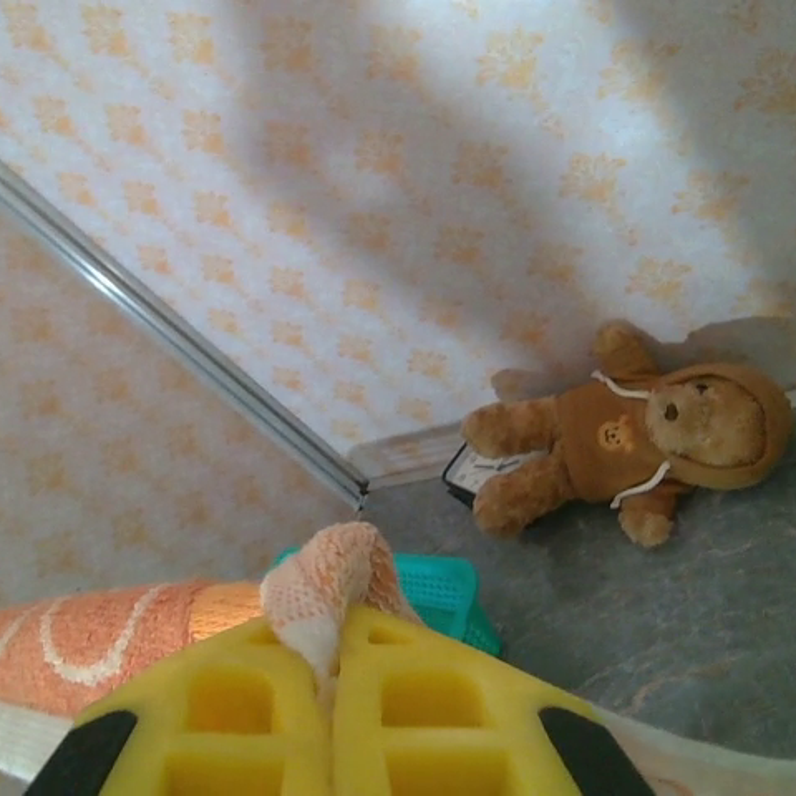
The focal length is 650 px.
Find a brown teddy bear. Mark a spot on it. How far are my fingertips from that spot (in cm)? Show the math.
Where the fingertips would meet: pixel (336, 636), depth ≈ 9.3 cm
Brown teddy bear: pixel (634, 438), depth ≈ 61.5 cm
Ahead = object depth - fingertip depth = 61.5 - 9.3 = 52.2 cm
Right of the fingertips ≈ 28.6 cm
Down from the fingertips ≈ 0.9 cm
Straight-line distance = sqrt(ahead^2 + right^2 + down^2) = sqrt(52.2^2 + 28.6^2 + 0.9^2) = 59.5 cm
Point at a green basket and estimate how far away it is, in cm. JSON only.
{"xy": [438, 584], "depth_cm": 66.2}
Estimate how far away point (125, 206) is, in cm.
78.3
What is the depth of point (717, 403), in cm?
55.4
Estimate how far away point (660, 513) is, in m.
0.595
